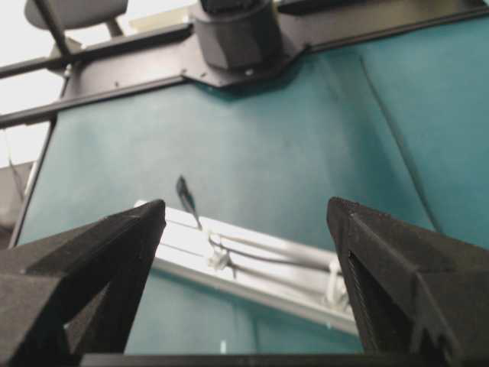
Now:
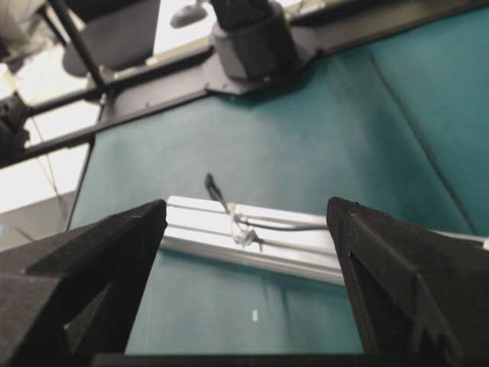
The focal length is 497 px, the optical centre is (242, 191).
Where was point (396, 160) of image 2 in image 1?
[381, 184]
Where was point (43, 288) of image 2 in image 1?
on the gripper
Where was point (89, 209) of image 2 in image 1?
[48, 201]
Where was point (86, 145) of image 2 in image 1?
[47, 123]
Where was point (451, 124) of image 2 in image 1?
[440, 148]
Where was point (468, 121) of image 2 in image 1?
[458, 148]
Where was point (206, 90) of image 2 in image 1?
[183, 77]
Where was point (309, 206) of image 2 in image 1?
[286, 226]
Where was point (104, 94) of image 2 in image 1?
[69, 65]
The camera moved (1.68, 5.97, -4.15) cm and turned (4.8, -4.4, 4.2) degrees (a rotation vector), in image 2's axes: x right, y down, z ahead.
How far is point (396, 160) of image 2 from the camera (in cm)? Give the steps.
Same point in image 1: (381, 184)
Lens distortion: small
Corrected for the turn = (381, 184) rotated by (-4.8, 4.4, -4.2) degrees = (424, 214)
Disparity in y = 214 - 160 = 54 px
Pixels from centre = 214 - 191 = 23 px
Depth = (focal length · move down - pixels from centre · move ahead) / disparity = (497 · 5.97 - 23 · (-4.15)) / 54 = (2967.09 - (-95.45)) / 54 = 3062.54 / 54 = 56.7 cm
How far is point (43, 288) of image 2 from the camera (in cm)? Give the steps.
Same point in image 1: it moves with the camera, so can't triangulate
Estimated depth ≈ 8.1 cm
